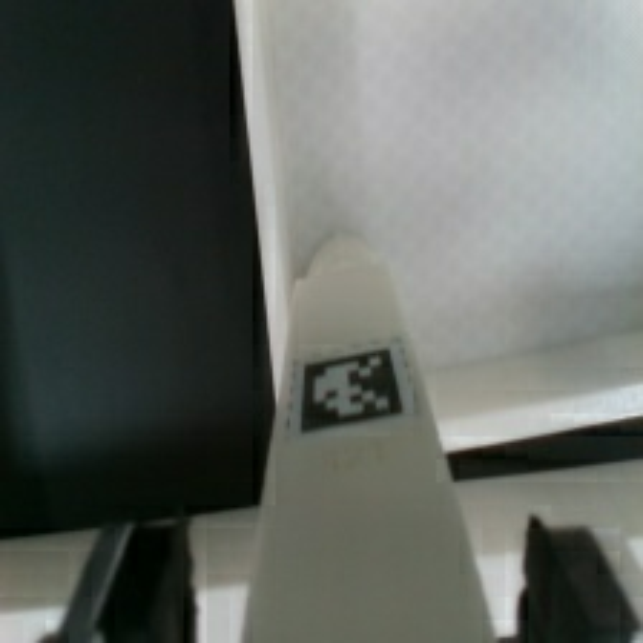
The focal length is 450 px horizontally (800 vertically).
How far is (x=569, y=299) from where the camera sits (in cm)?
17.5

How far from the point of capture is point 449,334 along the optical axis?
178 millimetres

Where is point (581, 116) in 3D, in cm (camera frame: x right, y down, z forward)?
(9.1, -4.0, 16.2)

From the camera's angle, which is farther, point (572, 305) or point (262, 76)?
point (572, 305)

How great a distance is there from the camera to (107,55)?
0.163m

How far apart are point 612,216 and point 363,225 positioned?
0.092 metres

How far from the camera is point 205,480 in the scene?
0.193 metres

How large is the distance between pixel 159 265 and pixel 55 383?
54mm

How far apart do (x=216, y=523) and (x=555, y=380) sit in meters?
0.139

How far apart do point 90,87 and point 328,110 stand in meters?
0.086

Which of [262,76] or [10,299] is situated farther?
[10,299]

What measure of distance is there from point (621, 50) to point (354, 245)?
0.100 metres

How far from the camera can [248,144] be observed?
0.168m

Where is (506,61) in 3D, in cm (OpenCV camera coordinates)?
(6.3, -5.0, 15.9)

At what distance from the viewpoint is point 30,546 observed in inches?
7.58

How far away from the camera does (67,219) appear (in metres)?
0.174

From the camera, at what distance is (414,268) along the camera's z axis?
0.173 m

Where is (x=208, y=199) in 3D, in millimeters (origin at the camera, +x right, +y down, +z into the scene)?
(-45, -25, 171)

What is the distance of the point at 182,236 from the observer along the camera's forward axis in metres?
0.174

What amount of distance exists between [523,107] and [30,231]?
186 mm

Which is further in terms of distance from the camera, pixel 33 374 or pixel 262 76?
pixel 33 374
